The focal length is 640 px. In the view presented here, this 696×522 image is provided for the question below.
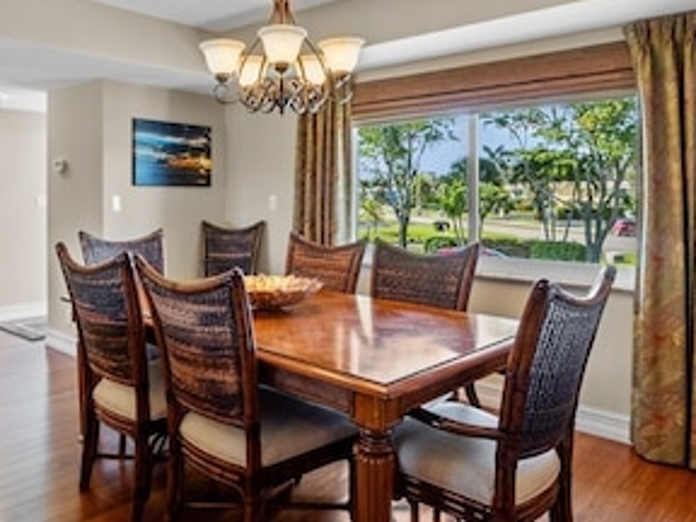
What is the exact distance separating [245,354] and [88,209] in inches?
120

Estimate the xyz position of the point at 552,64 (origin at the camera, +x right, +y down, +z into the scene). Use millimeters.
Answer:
(1039, -1048, 3543)

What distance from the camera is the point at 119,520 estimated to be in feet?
7.79

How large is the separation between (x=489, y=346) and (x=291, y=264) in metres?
1.61

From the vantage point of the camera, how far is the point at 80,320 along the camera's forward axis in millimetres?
2409

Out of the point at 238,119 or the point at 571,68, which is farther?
the point at 238,119

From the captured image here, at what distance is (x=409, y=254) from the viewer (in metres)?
3.26

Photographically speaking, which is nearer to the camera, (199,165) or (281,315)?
(281,315)

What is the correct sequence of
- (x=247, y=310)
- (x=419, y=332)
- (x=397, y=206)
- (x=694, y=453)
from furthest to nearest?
(x=397, y=206)
(x=694, y=453)
(x=419, y=332)
(x=247, y=310)

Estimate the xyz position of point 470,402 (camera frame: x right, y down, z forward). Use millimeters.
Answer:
(513, 625, 3017)

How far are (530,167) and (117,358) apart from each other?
2.61m

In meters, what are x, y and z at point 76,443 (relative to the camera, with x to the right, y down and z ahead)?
(-1.37, 0.91, 3.04)

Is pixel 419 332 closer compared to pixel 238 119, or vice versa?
pixel 419 332

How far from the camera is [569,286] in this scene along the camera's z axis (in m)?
3.71

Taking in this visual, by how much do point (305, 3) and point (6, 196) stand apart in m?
3.81

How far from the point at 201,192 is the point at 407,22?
2.22 meters

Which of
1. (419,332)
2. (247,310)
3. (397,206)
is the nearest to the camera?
(247,310)

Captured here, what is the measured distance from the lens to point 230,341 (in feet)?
6.23

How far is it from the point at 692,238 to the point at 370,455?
214cm

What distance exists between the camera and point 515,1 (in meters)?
3.08

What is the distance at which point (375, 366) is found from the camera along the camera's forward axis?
1.91 m

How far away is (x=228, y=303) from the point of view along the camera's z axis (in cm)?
186

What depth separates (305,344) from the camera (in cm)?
214
